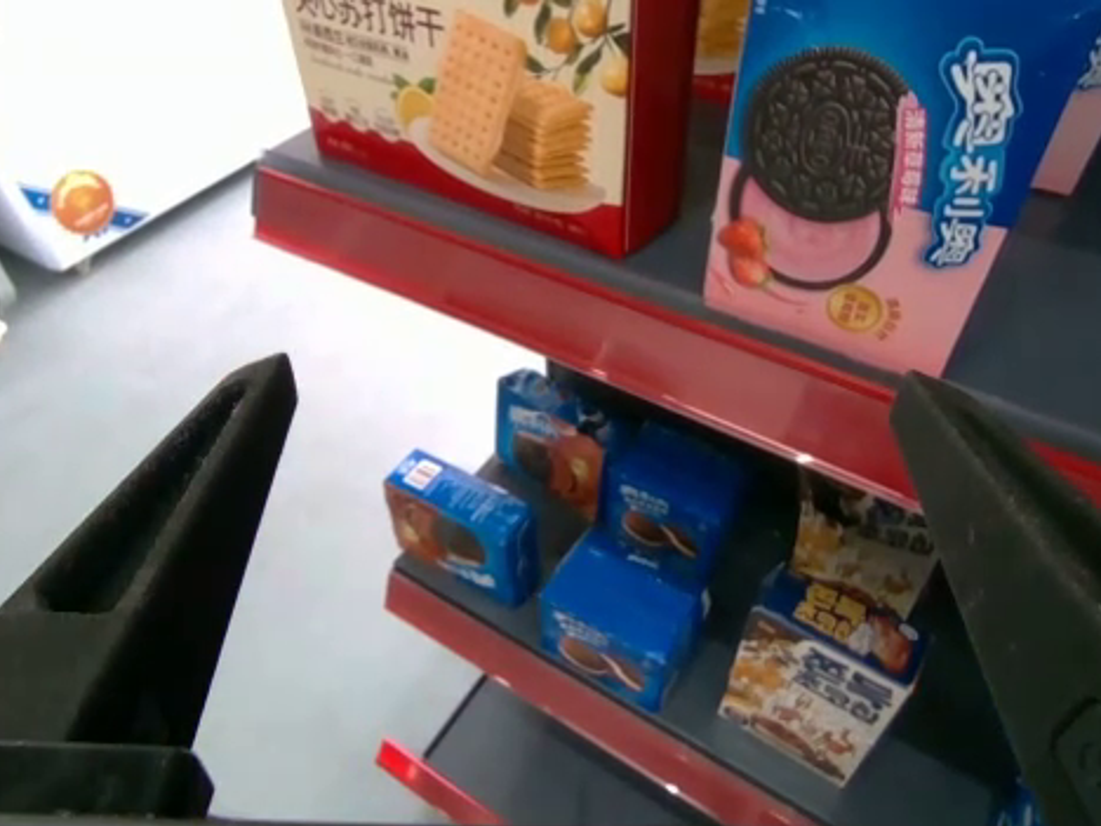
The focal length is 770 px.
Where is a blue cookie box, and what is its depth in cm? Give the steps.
Position in the image: (476, 504)
Endpoints: (386, 480), (537, 565)
Size in pixels = sqrt((537 - 386)^2 + (565 - 480)^2) = 173 px
True size ≈ 14.8 cm
Distance = focal length * true size / size in pixels = 770 * 14.8 / 173 = 65.9 cm
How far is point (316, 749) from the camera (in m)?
1.088
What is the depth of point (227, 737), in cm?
110.4
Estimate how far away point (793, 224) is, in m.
0.264
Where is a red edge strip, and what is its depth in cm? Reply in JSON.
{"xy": [398, 761], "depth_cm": 94.8}
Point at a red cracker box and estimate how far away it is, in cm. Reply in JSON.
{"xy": [509, 102], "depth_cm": 31.3}
